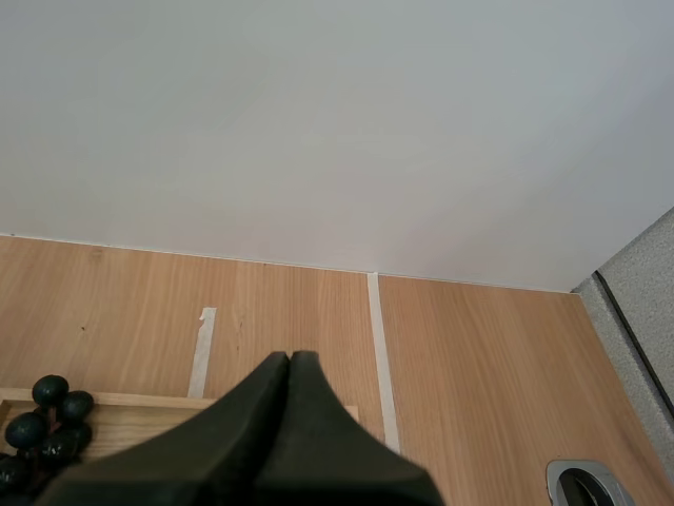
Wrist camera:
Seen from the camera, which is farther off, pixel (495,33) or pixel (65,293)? Pixel (65,293) is the farther one.
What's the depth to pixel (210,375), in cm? Somewhere near 34.3 cm.
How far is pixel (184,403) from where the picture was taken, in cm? Somewhere near 30.2 cm.
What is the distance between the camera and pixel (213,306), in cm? Around 38.3 cm.
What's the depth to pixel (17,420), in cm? Close to 25.3 cm.
